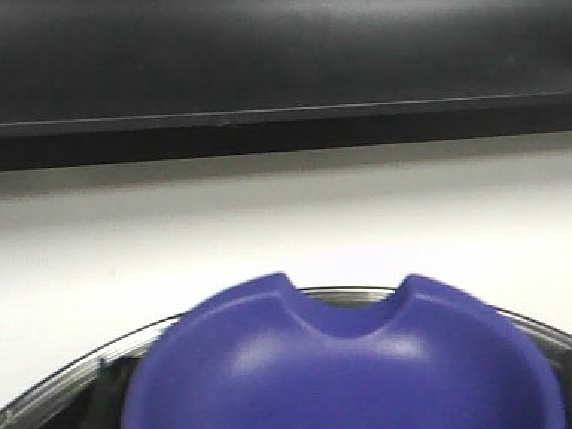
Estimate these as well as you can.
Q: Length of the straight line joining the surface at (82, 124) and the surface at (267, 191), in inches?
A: 5.1in
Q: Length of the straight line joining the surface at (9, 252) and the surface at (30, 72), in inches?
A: 4.4in
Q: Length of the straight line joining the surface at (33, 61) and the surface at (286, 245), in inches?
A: 7.0in
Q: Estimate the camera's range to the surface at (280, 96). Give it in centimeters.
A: 37.8cm
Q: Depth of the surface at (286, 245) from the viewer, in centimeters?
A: 45.3cm
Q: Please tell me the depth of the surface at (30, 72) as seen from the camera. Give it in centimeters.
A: 35.6cm
